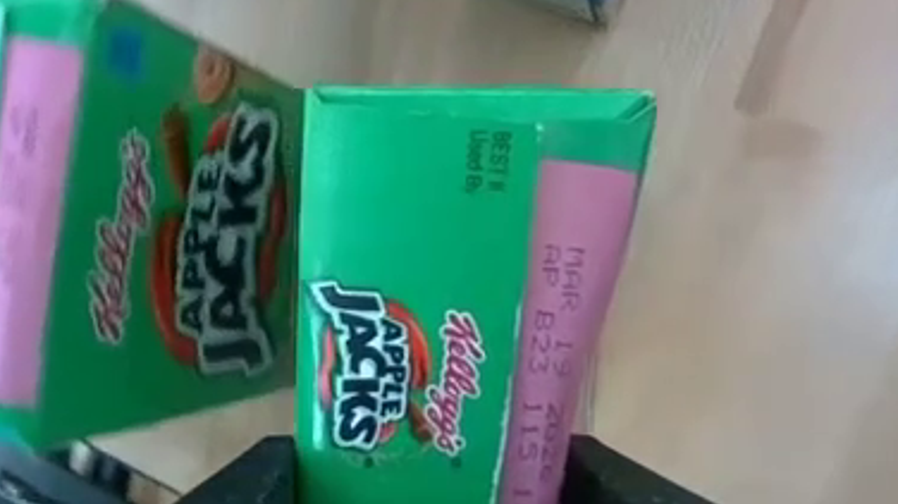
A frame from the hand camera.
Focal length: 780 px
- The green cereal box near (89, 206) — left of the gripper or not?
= yes
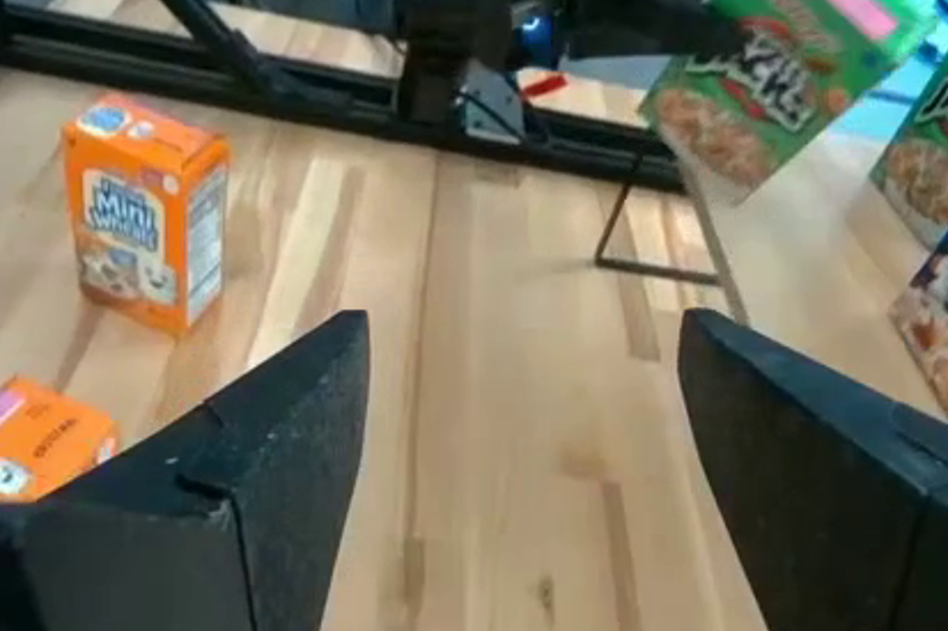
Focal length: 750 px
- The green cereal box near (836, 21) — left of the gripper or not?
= no
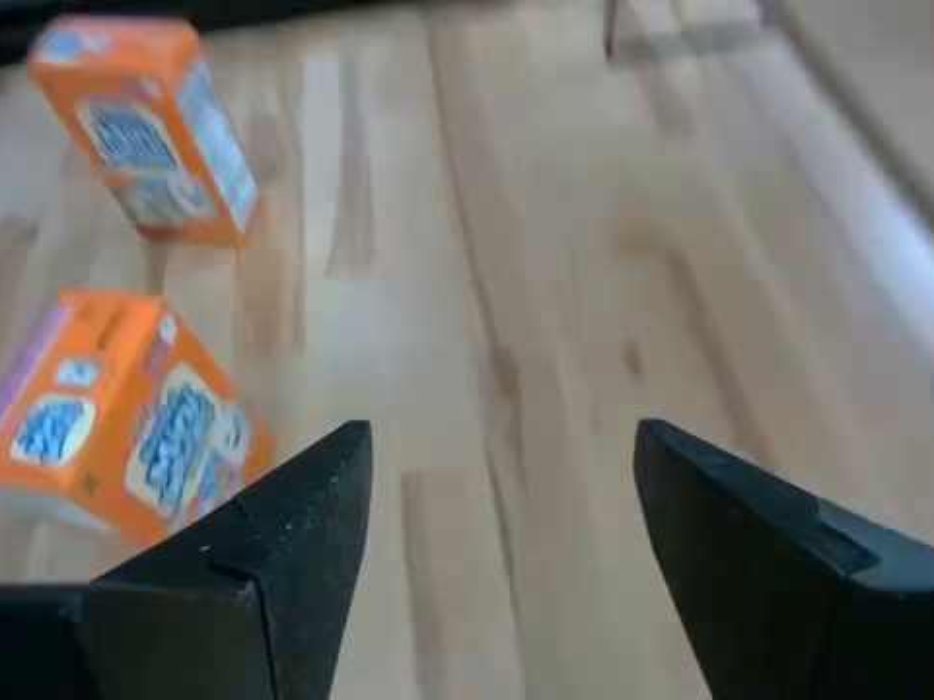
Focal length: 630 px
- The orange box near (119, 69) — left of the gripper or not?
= yes
